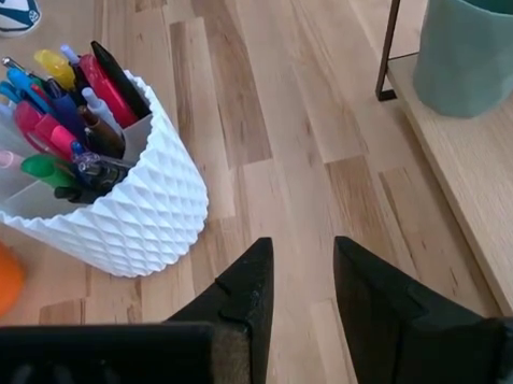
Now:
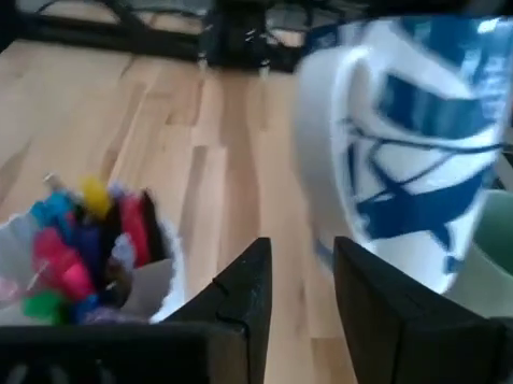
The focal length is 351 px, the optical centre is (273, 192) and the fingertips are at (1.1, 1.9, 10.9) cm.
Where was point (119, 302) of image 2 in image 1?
[112, 153]
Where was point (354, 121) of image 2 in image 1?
out of view
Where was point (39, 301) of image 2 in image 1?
[37, 162]
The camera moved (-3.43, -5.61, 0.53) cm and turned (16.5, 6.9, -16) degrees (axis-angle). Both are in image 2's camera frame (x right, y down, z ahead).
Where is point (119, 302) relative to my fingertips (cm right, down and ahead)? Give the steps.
Match in image 1: (112, 153)
Lens distortion: small
Without the rotation = (112, 153) rotated by (-16.5, -6.9, 16) degrees = (64, 203)
Disparity in y = 203 − 302 = -99 px
Pixels from centre = 203 − 192 = 11 px
Depth = (focal length × move down − pixels from centre × move ahead) ÷ disparity = (351 × (-5.61) − 11 × 0.53) ÷ (-99) = (-1969.11 − 5.83) ÷ (-99) = -1974.94 ÷ (-99) = 19.9 cm
Right of the camera = (x − centre x) × depth ÷ focal length = (119 − 273) × 19.9 ÷ 351 = -8.7 cm
Down from the camera = (y − centre y) × depth ÷ focal length = (302 − 192) × 19.9 ÷ 351 = 6.2 cm
Offset = (right, down, depth) − fingertips = (-8.7, 6.2, 19.9) − (1.1, 1.9, 10.9) = (-9.8, 4.3, 9.0) cm
If I closed now, would that point be between the fingertips? no
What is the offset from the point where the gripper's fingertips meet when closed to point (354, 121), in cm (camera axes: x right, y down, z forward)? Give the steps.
Match in image 1: out of view, so can't triangulate
Depth ≈ 11.8 cm
Right of the camera = (x − centre x) × depth ÷ focal length = (354 − 273) × 11.8 ÷ 351 = 2.7 cm
Down from the camera = (y − centre y) × depth ÷ focal length = (121 − 192) × 11.8 ÷ 351 = -2.4 cm
Offset = (right, down, depth) − fingertips = (2.7, -2.4, 11.8) − (1.1, 1.9, 10.9) = (1.6, -4.3, 0.9) cm
If I closed now, would that point be between the fingertips? no
